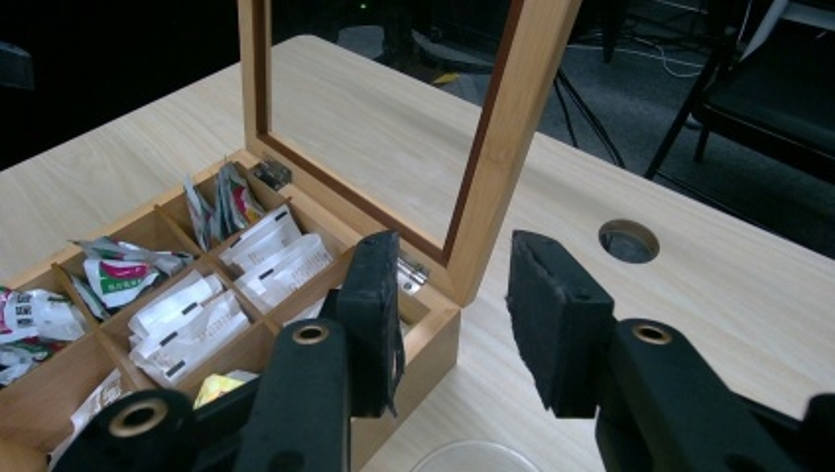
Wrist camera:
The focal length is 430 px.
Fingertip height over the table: 20 centimetres.
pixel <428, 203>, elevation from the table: 11 centimetres.
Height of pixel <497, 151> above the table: 16 centimetres.
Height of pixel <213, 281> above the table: 6 centimetres.
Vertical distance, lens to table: 29 centimetres.
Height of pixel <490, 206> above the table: 14 centimetres.
